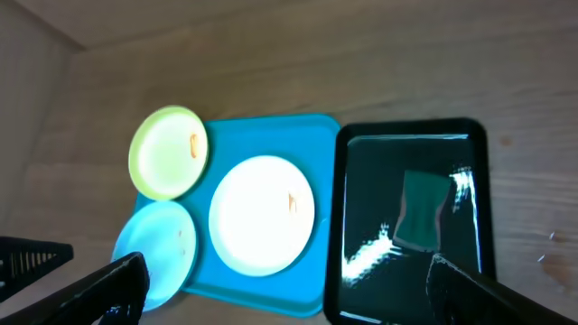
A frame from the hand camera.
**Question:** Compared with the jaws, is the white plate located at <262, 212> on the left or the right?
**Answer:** Left

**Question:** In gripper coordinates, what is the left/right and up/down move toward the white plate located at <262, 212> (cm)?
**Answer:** Left: 4.1 cm / down: 20.3 cm

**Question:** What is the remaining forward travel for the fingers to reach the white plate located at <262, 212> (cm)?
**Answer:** 32.8 cm

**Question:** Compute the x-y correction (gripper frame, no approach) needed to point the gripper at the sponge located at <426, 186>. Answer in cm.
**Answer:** Right: 18.7 cm / down: 12.3 cm

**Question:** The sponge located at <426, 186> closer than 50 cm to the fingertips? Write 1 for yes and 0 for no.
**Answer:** 1

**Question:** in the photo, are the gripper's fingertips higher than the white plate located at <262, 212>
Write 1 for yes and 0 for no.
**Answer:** 0

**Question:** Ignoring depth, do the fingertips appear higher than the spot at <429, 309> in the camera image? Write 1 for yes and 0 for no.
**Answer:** 1

